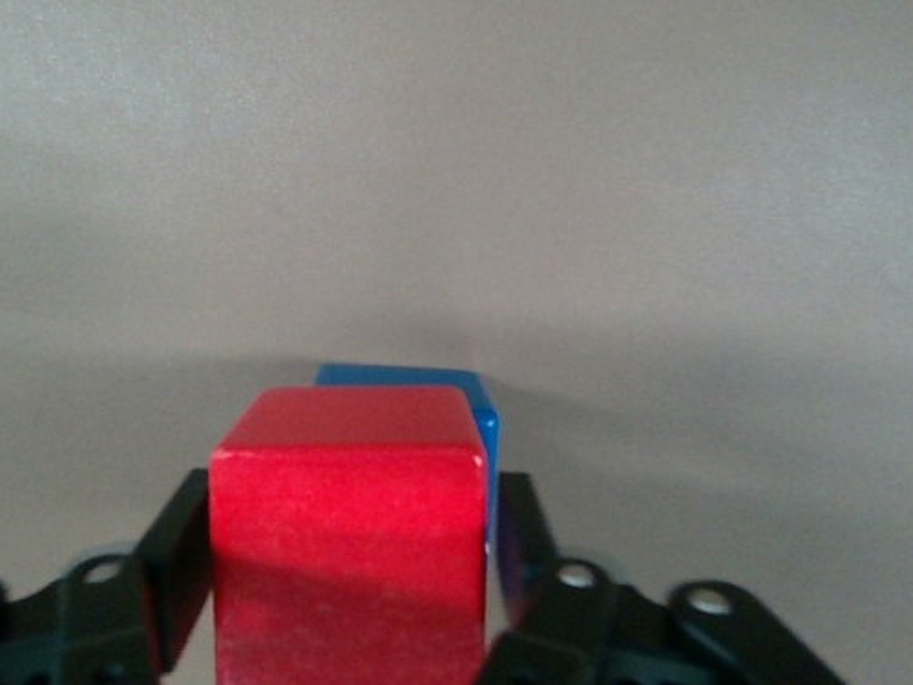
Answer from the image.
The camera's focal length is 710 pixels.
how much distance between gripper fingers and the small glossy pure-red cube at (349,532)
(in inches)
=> 1.5 in
